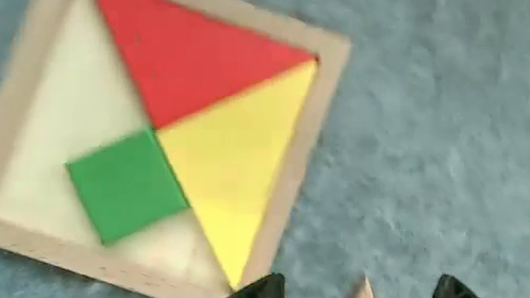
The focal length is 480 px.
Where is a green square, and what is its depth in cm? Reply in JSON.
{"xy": [125, 181], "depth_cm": 18.1}
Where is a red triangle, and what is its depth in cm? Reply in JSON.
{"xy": [188, 60], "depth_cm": 18.5}
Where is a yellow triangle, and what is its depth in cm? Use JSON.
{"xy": [226, 149], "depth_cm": 18.5}
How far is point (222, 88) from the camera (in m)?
0.19
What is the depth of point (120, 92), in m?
0.19
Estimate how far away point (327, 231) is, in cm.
19.5
